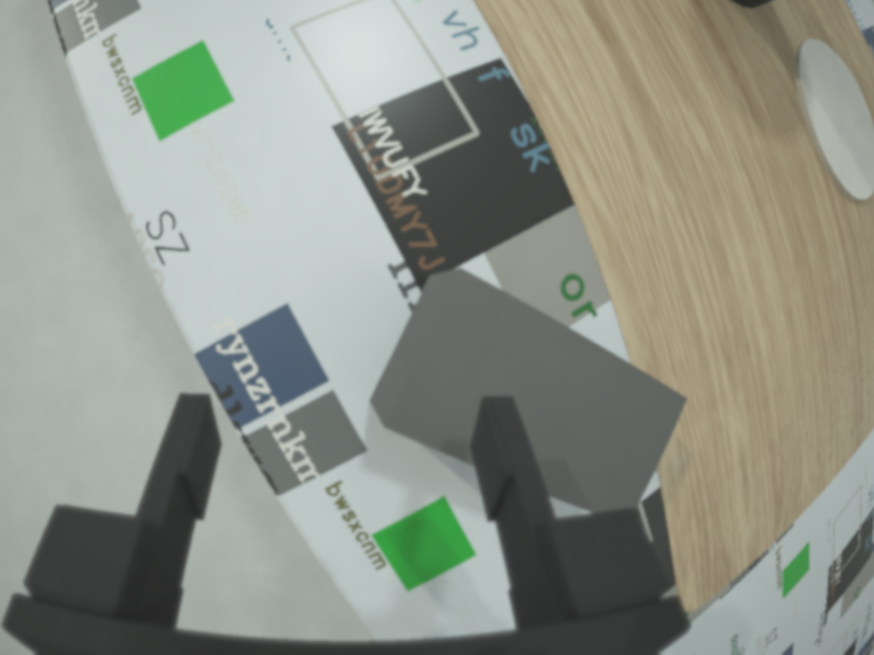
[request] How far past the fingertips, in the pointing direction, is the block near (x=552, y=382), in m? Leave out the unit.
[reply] 0.019
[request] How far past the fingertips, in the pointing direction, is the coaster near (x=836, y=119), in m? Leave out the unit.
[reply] 0.117
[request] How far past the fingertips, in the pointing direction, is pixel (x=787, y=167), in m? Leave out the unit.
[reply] 0.098
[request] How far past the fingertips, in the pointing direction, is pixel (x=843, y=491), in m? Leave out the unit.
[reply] 0.014
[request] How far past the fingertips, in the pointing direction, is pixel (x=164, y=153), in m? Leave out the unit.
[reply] 0.074
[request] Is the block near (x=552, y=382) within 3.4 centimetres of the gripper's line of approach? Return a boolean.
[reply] False
